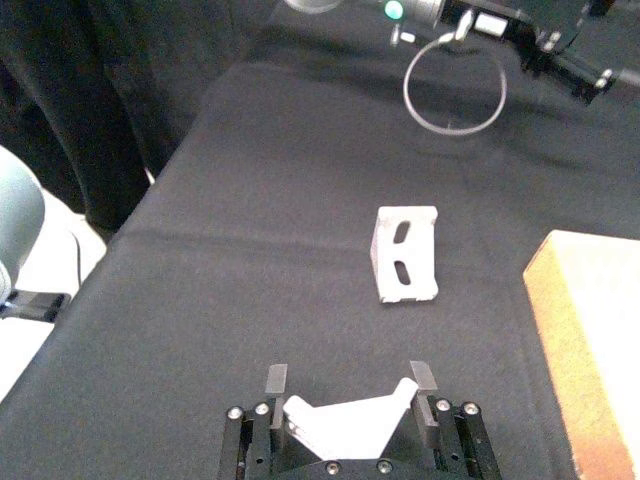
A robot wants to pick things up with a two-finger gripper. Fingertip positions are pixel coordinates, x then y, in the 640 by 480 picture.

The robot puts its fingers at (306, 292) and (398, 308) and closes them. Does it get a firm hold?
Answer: No

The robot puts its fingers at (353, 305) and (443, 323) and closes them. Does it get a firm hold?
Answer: No

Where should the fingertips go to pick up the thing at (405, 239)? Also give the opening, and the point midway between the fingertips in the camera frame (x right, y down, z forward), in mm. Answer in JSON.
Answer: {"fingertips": [[358, 249], [444, 259]], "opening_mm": 55, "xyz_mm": [52, 9, 251]}

